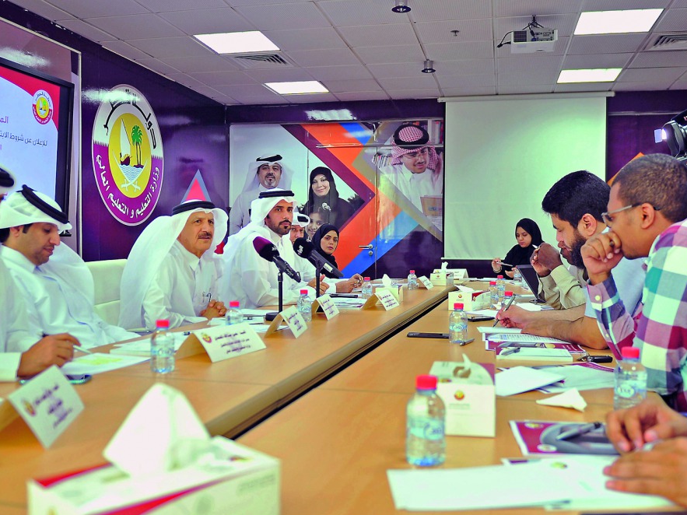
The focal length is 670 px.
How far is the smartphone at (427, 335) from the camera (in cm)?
273.8
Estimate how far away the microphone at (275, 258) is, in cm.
319.5
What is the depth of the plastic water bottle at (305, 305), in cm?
332.6
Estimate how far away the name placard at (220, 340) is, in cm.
220.7
